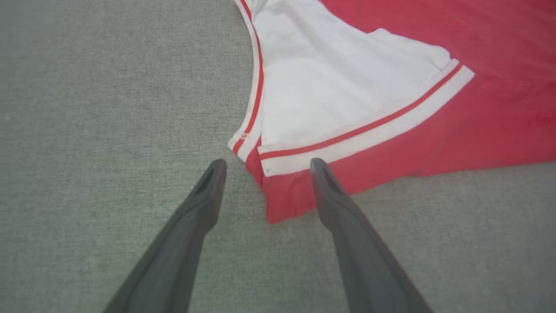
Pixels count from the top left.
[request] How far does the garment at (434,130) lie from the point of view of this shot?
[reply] approx. 145mm
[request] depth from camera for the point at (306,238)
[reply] approx. 126mm
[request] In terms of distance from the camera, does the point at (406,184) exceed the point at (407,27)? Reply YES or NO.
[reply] NO
